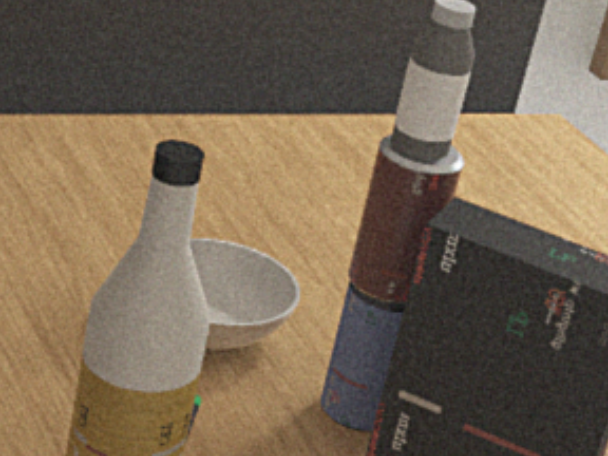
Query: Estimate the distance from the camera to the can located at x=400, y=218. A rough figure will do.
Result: Approx. 117 centimetres
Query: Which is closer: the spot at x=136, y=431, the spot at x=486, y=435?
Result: The spot at x=136, y=431
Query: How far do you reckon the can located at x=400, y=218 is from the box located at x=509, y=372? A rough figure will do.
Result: Approx. 14 centimetres
